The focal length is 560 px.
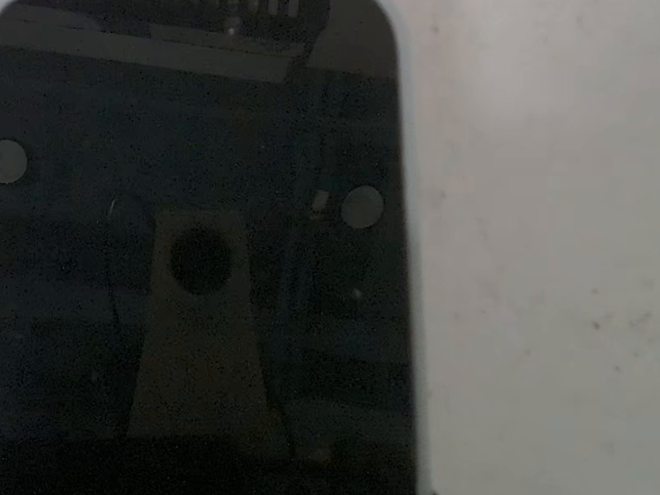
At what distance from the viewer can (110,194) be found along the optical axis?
0.087m

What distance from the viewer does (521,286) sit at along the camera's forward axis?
13.7 cm

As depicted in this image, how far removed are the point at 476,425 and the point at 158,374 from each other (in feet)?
0.244

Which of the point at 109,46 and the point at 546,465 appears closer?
the point at 109,46

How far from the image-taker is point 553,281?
13.8 centimetres

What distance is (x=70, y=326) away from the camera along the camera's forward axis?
3.34 inches

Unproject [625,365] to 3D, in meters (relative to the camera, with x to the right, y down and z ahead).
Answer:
(0.061, 0.023, 0.140)

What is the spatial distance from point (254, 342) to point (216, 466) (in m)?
0.019

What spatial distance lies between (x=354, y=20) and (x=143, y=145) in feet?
0.134

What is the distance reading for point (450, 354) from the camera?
132mm

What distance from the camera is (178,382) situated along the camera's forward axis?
0.089m

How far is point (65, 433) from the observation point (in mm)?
84

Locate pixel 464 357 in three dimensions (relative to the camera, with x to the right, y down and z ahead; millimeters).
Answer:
(27, 22, 133)

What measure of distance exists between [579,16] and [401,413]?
101 mm

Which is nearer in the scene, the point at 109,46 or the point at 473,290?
the point at 109,46

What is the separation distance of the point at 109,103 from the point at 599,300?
112 mm

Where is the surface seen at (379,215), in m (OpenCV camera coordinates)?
(0.007, -0.005, 0.097)

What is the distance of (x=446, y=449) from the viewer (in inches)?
5.15

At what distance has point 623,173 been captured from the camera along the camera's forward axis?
14.4 centimetres

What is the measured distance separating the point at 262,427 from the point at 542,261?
0.077 meters

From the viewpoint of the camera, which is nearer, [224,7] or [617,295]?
[224,7]
